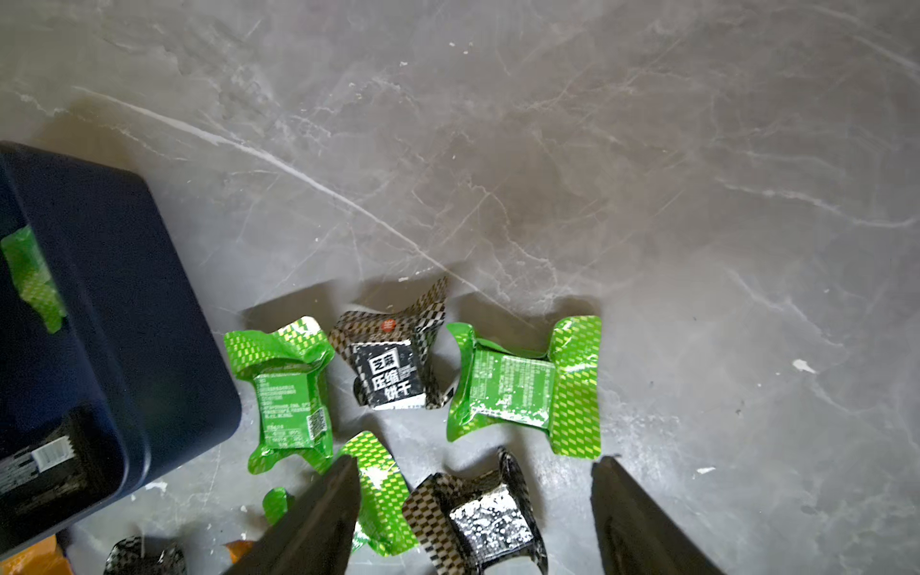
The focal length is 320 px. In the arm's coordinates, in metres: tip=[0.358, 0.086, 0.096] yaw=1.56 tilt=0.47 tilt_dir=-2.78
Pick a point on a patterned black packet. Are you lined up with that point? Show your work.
Patterned black packet: pixel (381, 344)
Spot straight below the gripper: (494, 388)
Offset right in the picture ≈ -0.054 m
Offset up in the picture ≈ 0.022 m
Picture right, in the arm's axes = (cos(yaw), sin(yaw)) = (cos(1.56), sin(1.56)) = (0.011, 1.000)
Picture up, in the arm's axes = (-sin(yaw), cos(yaw)) = (-1.000, 0.011)
Move = offset right × picture right + offset up × picture up = -0.054 × (0.011, 1.000) + 0.022 × (-1.000, 0.011) = (-0.023, -0.054) m
Target = tip + move = (0.358, 0.086) + (-0.023, -0.054) = (0.335, 0.032) m
Distance to move = √((-0.023)² + (-0.054)²) = 0.059 m
Lined up (within 0.02 m)? 0.059 ≥ 0.02, so no
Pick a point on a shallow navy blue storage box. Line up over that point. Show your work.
Shallow navy blue storage box: pixel (132, 364)
Spot straight below the gripper: (494, 388)
Offset right in the picture ≈ -0.180 m
Offset up in the picture ≈ 0.011 m
Picture right, in the arm's axes = (cos(yaw), sin(yaw)) = (cos(1.56), sin(1.56)) = (0.011, 1.000)
Picture up, in the arm's axes = (-sin(yaw), cos(yaw)) = (-1.000, 0.011)
Move = offset right × picture right + offset up × picture up = -0.180 × (0.011, 1.000) + 0.011 × (-1.000, 0.011) = (-0.013, -0.180) m
Target = tip + move = (0.358, 0.086) + (-0.013, -0.180) = (0.345, -0.094) m
Distance to move = √((-0.013)² + (-0.180)²) = 0.180 m
Lined up already (within 0.02 m)? 0.180 ≥ 0.02, so no
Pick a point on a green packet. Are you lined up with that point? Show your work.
Green packet: pixel (528, 388)
Spot straight below the gripper: (494, 388)
Offset right in the picture ≈ 0.018 m
Offset up in the picture ≈ 0.001 m
Picture right, in the arm's axes = (cos(yaw), sin(yaw)) = (cos(1.56), sin(1.56)) = (0.011, 1.000)
Picture up, in the arm's axes = (-sin(yaw), cos(yaw)) = (-1.000, 0.011)
Move = offset right × picture right + offset up × picture up = 0.018 × (0.011, 1.000) + 0.001 × (-1.000, 0.011) = (-0.001, 0.018) m
Target = tip + move = (0.358, 0.086) + (-0.001, 0.018) = (0.357, 0.104) m
Distance to move = √((-0.001)² + 0.018²) = 0.018 m
Lined up (within 0.02 m)? 0.018 < 0.02, so yes
